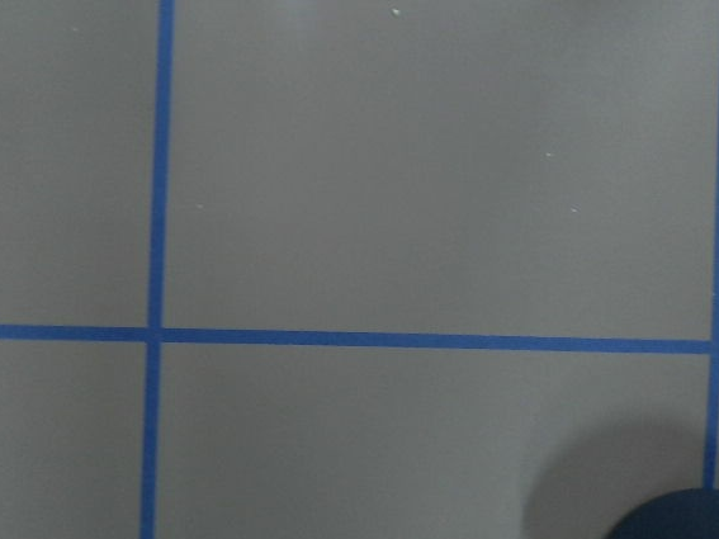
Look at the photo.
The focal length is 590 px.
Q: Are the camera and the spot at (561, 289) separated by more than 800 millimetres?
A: nope
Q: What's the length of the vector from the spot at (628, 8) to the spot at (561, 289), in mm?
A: They're about 205 millimetres apart.
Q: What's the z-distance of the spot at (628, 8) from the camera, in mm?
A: 415 millimetres, roughly.
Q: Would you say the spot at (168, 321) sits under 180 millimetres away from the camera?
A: nope
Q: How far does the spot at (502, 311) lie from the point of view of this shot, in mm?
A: The depth is 418 millimetres.
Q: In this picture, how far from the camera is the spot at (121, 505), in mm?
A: Roughly 405 millimetres.
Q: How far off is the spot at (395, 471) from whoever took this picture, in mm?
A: 417 millimetres, roughly.
